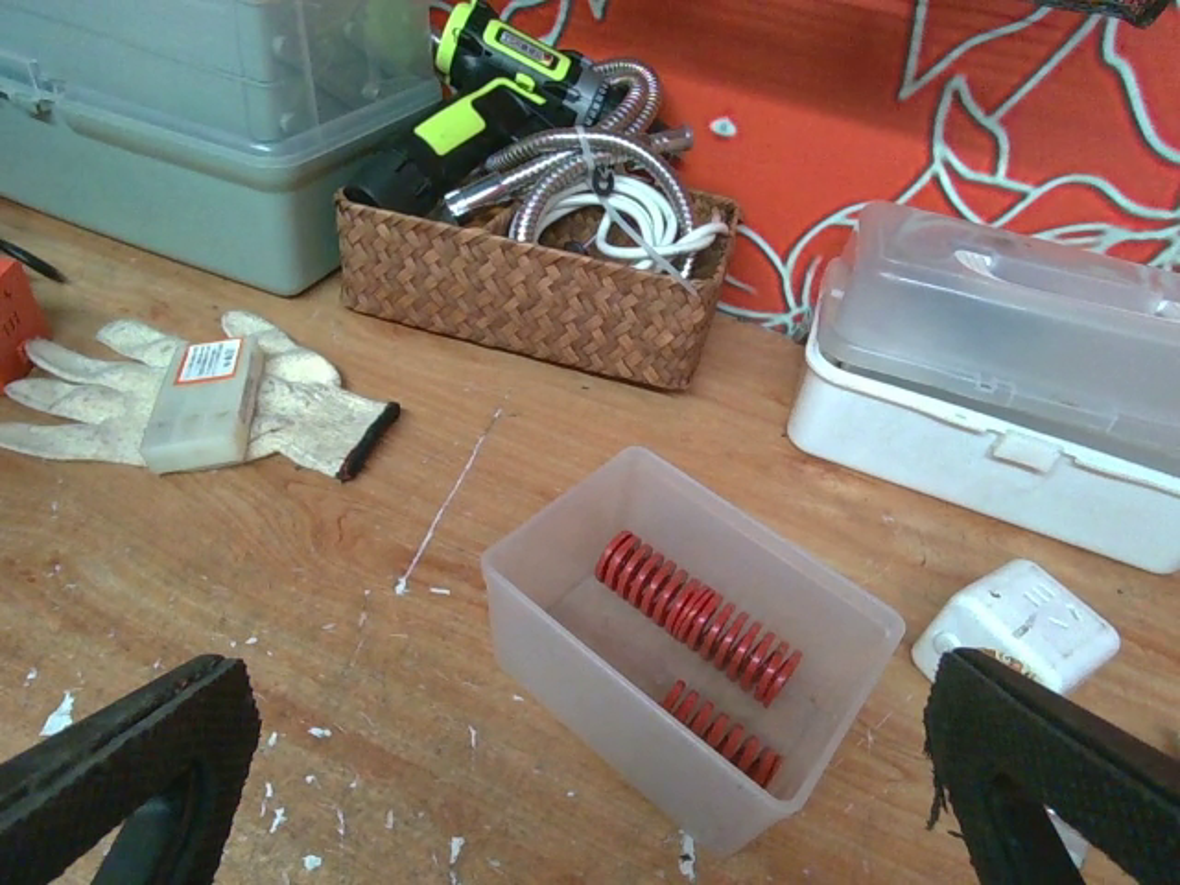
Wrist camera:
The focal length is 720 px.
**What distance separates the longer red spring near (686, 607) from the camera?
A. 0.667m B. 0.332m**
B

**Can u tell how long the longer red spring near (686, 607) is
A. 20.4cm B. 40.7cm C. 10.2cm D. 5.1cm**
C

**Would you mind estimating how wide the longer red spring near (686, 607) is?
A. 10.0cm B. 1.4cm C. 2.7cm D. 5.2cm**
C

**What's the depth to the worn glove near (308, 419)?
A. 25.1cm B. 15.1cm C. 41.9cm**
C

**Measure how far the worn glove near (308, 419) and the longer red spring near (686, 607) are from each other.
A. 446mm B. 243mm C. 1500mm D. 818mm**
B

